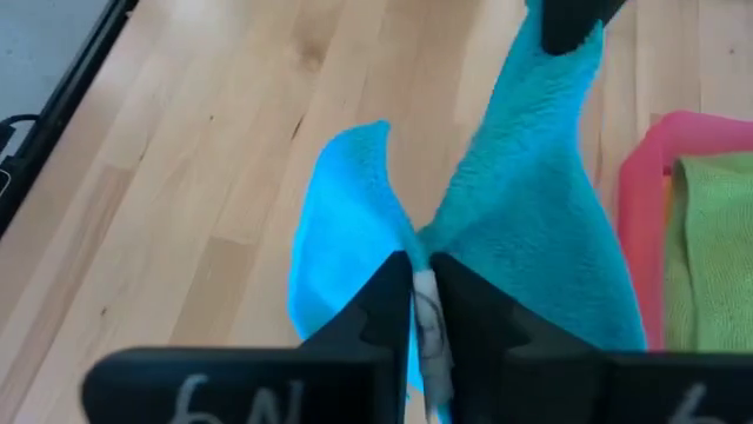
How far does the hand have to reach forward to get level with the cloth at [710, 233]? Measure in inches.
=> 6.4 in
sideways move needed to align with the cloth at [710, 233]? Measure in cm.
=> right 23.8 cm
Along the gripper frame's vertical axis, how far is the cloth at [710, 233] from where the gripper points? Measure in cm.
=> down 5.8 cm
